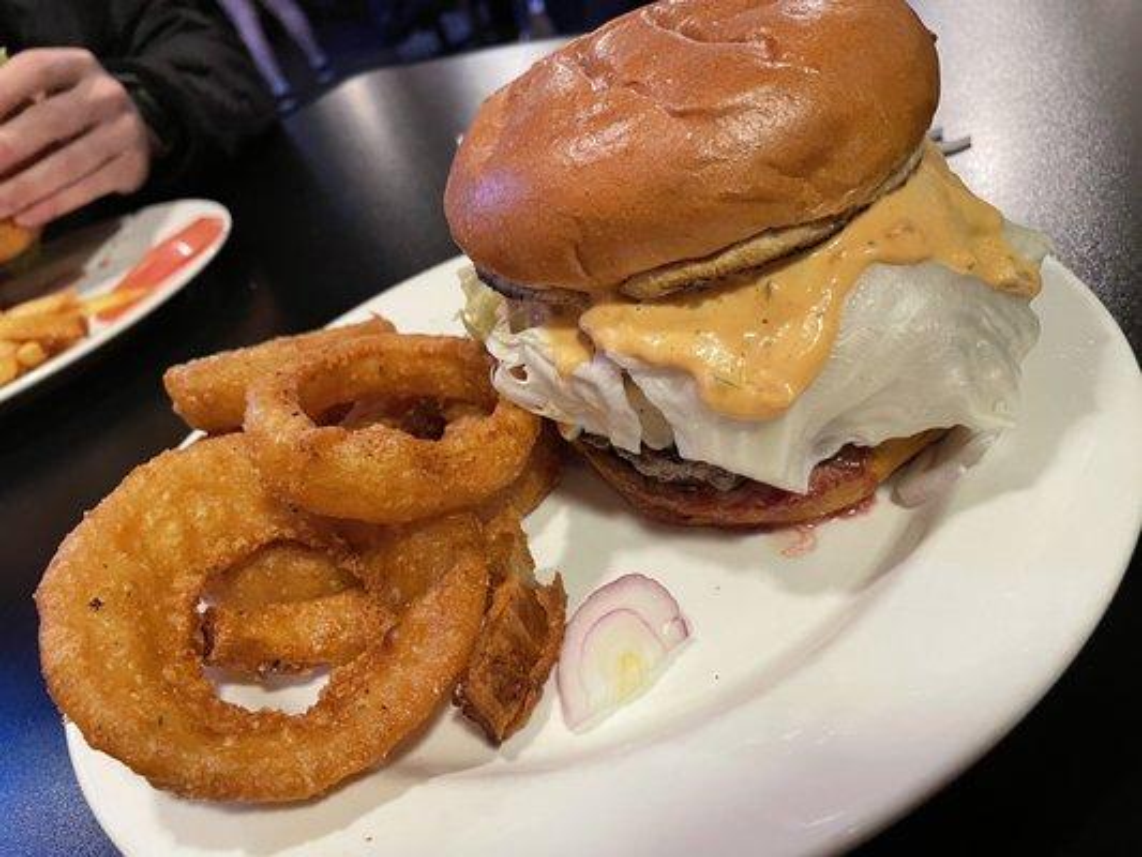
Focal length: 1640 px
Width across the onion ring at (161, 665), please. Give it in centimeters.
About 9.1 cm.

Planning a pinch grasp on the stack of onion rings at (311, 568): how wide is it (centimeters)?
About 13.0 cm.

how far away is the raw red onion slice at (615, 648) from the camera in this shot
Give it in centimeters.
About 37.9 cm.

